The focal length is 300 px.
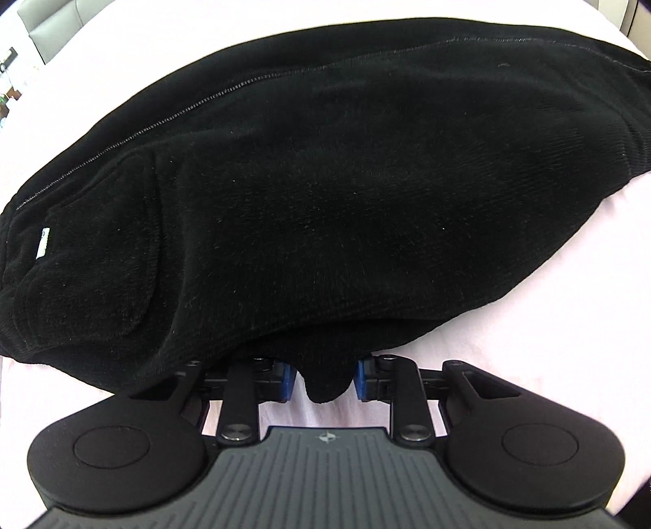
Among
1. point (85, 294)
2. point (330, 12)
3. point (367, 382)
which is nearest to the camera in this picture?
point (367, 382)

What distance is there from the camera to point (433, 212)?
130mm

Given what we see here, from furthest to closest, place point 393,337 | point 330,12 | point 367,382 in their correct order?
point 330,12
point 393,337
point 367,382

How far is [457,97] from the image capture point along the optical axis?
153 mm

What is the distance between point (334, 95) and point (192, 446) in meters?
0.190

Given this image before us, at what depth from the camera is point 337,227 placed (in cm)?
13.4

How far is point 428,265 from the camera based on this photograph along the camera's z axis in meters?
0.125

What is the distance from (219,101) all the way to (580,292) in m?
0.271

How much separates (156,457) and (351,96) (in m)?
0.196

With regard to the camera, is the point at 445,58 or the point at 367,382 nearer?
the point at 367,382

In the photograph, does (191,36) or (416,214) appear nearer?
(416,214)

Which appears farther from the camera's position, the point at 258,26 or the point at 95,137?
the point at 258,26

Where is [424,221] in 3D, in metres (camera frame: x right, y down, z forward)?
(0.044, -0.022, 0.129)

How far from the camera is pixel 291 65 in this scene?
0.187m

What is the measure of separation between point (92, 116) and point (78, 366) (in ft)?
1.146

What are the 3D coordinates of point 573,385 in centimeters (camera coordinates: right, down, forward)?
(14.0, 6.5, 11.8)

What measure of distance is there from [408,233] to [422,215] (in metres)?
0.011

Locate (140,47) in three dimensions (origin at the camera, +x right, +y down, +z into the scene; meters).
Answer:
(-0.318, -0.379, 0.330)

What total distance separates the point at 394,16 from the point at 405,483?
1.179ft

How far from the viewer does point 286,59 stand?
18.5cm

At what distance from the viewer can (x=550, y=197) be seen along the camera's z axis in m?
0.124

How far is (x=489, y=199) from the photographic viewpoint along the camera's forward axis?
127 mm

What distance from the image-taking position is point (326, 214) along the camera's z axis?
13.7cm
